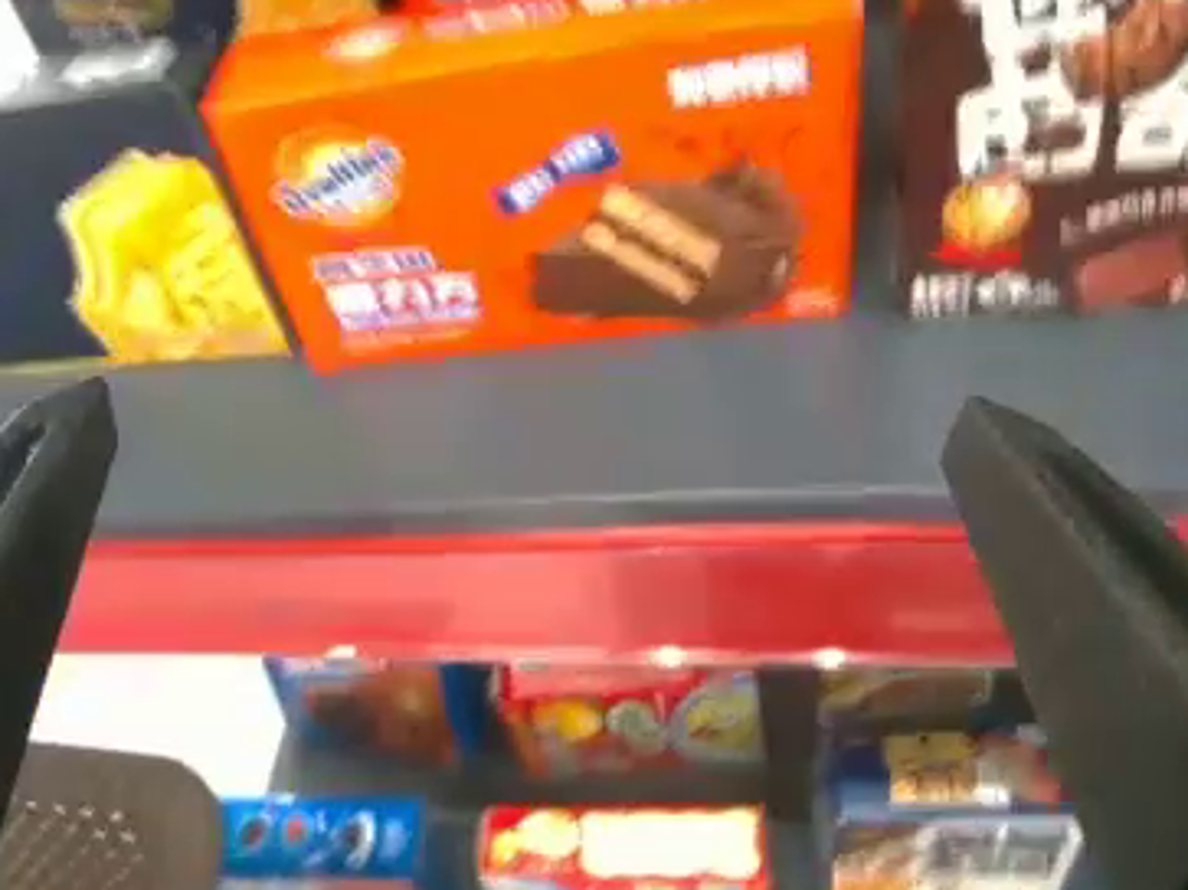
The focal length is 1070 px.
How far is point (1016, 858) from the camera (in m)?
0.489
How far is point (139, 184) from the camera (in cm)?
33.2
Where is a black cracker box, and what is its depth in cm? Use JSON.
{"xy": [1124, 14], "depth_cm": 24.0}
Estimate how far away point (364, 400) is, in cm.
35.2
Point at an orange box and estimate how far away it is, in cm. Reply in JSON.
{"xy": [544, 168], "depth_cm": 29.6}
